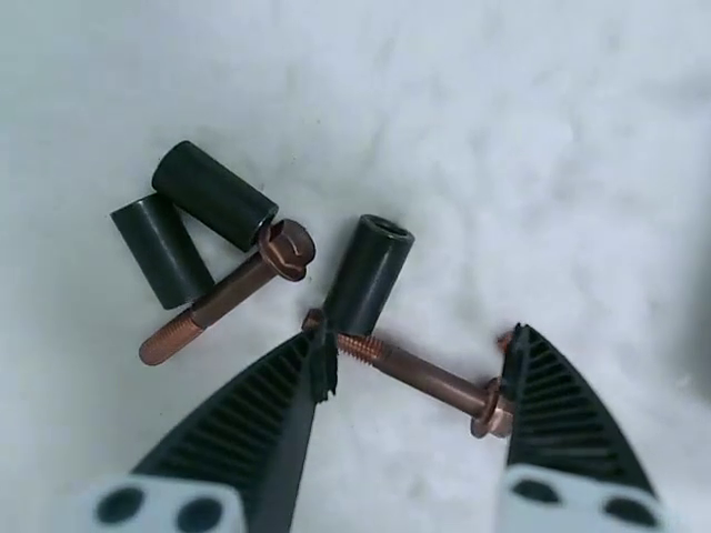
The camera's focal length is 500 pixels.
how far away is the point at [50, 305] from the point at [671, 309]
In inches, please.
I get 8.2 inches.
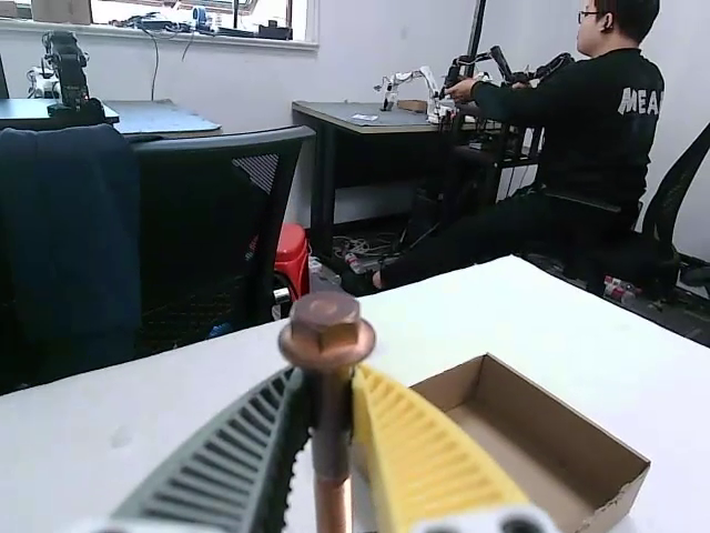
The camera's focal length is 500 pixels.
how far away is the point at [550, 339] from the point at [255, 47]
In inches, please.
I get 84.9 inches.
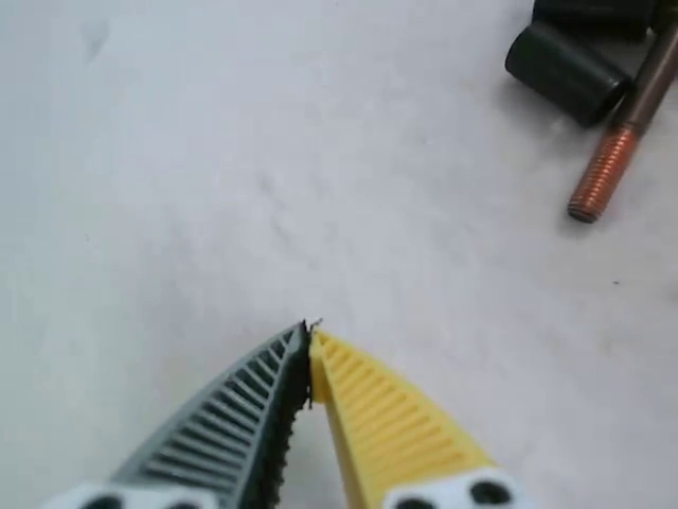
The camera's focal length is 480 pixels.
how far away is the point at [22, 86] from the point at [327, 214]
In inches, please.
I get 8.9 inches.
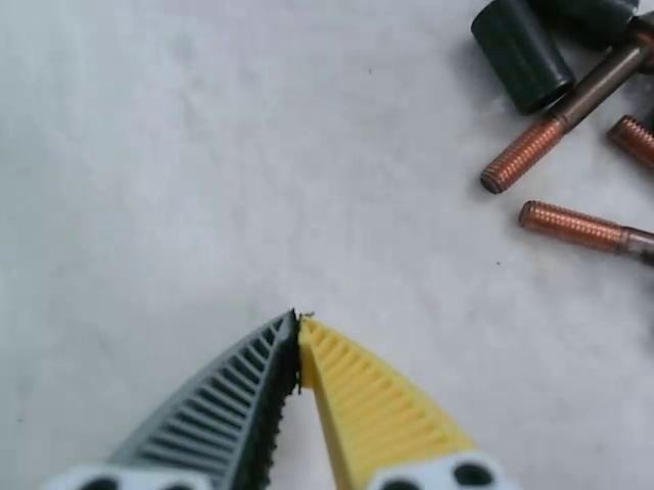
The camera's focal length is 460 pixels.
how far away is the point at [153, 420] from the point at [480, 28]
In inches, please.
I get 6.1 inches.
